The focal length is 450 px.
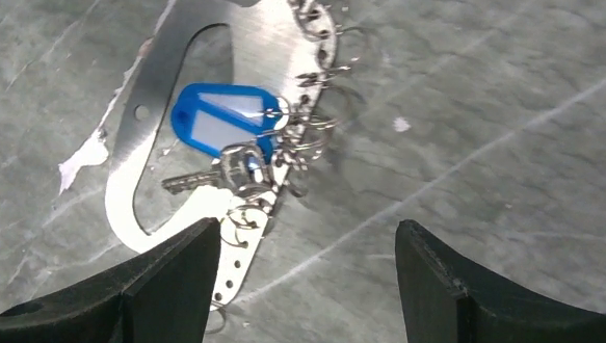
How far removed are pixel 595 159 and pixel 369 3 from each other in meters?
0.111

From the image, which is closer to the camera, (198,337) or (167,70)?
(198,337)

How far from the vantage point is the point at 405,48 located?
7.34 inches

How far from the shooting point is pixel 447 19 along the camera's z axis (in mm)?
182

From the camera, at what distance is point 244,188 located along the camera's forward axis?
20.5 cm

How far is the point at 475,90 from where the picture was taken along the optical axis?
0.595 ft

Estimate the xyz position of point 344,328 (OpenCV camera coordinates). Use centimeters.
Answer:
(1.9, 7.0, 19.9)

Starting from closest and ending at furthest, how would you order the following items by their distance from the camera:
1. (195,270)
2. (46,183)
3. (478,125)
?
(195,270) < (478,125) < (46,183)

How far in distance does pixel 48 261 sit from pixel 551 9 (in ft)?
0.843

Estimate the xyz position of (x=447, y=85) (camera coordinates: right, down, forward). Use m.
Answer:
(0.060, -0.035, 0.184)

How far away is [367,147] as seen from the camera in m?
0.192

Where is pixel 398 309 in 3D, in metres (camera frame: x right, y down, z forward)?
(0.042, 0.060, 0.194)

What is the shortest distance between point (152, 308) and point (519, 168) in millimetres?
150

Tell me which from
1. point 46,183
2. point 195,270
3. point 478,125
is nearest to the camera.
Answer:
point 195,270

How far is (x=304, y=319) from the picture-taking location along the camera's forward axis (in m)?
0.203

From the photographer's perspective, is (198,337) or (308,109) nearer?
(198,337)

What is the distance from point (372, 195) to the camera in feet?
0.634

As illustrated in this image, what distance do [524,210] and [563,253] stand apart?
23mm

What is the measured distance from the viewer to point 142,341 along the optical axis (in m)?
0.088

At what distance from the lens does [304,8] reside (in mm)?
194

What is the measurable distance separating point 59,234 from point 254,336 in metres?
0.109

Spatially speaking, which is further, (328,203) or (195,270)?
(328,203)

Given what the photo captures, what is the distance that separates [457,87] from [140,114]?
14.3 centimetres
